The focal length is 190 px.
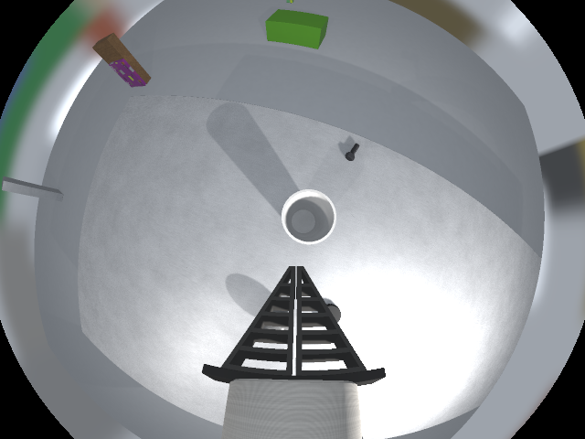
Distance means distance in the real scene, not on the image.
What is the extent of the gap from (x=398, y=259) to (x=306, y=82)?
152.8 cm

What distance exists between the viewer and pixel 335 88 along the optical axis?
1.29 meters

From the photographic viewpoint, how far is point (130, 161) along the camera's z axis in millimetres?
331

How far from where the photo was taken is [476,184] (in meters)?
1.26

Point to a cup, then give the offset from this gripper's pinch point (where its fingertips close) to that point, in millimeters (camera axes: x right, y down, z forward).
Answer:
(307, 218), offset (22, -43, 174)

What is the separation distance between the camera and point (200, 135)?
336mm

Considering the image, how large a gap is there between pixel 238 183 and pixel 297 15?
2.02 m

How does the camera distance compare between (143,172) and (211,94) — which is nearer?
(143,172)

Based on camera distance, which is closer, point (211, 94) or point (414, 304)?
point (414, 304)

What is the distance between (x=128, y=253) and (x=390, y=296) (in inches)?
22.15

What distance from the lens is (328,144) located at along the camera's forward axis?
337 mm

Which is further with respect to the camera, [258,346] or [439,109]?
[439,109]

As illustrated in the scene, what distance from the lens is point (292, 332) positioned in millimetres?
96

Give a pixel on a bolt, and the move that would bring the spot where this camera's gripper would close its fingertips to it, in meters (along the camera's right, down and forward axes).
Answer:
(351, 155), offset (0.103, -0.156, 0.172)

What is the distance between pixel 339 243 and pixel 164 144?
1.363 feet

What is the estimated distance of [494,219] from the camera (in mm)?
335

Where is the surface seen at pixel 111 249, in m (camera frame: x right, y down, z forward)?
(-0.436, 0.072, 0.316)

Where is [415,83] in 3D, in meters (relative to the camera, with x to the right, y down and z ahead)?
(1.243, -1.373, 1.320)

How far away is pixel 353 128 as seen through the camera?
4.134 ft
